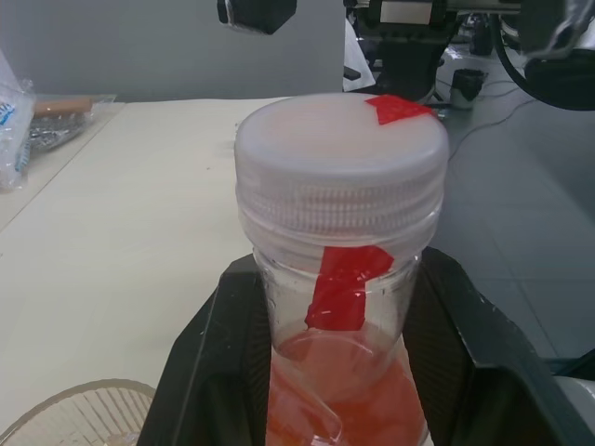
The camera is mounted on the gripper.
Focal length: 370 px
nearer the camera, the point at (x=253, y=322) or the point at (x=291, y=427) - the point at (x=253, y=322)
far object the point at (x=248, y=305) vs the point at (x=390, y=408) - the point at (x=390, y=408)
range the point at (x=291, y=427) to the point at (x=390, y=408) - 25 mm
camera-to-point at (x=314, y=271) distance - 62 mm
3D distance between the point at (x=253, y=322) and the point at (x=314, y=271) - 14 mm
